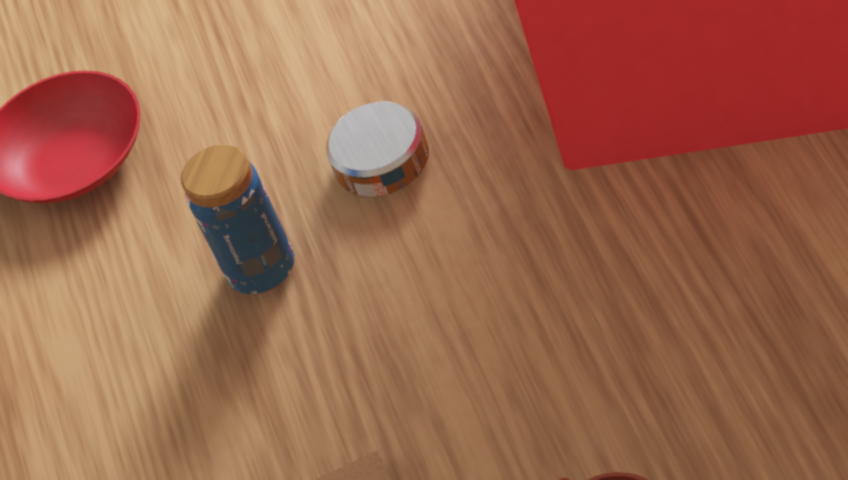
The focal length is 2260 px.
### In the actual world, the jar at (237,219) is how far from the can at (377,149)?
about 0.16 metres

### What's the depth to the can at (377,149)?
about 1.92 metres

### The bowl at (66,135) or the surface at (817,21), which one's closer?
the surface at (817,21)

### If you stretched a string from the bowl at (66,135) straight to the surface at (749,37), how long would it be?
about 0.66 metres

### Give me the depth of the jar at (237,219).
about 1.82 metres

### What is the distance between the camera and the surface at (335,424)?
about 1.79 metres

